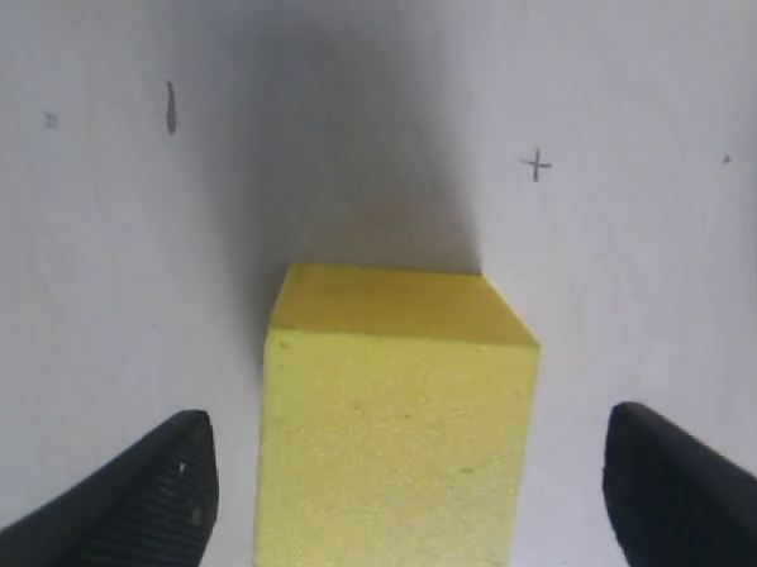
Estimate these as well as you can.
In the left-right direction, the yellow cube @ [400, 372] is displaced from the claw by 2mm to the left.
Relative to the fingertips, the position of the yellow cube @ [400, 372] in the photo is higher.
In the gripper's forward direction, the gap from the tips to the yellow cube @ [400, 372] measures 19mm.
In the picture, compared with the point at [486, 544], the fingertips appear higher.
